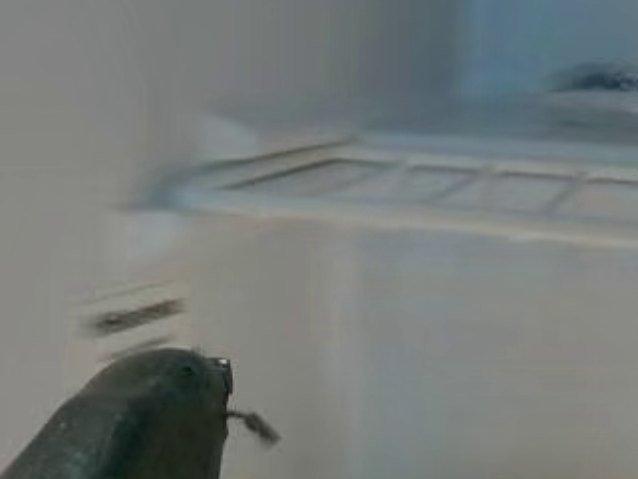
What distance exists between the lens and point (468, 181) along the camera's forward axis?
0.261m

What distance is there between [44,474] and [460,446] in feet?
0.918

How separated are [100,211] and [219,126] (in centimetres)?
5.0

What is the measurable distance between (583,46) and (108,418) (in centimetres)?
38.7

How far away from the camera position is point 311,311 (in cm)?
30.6

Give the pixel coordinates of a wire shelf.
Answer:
(607,203)

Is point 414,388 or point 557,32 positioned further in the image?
point 557,32

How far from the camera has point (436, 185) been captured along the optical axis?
252 millimetres

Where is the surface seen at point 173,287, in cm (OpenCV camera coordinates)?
(-3.9, 1.3, 22.6)

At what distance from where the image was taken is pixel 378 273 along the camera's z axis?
31.6 cm

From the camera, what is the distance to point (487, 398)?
0.319 meters

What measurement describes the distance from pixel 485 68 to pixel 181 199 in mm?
259

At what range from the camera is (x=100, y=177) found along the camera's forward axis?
0.657 feet

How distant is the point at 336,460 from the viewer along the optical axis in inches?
13.16

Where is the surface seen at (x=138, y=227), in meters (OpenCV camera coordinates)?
(-0.045, -0.003, 0.212)

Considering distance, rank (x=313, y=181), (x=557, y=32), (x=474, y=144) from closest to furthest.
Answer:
1. (x=313, y=181)
2. (x=474, y=144)
3. (x=557, y=32)

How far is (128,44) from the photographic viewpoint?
0.675 feet
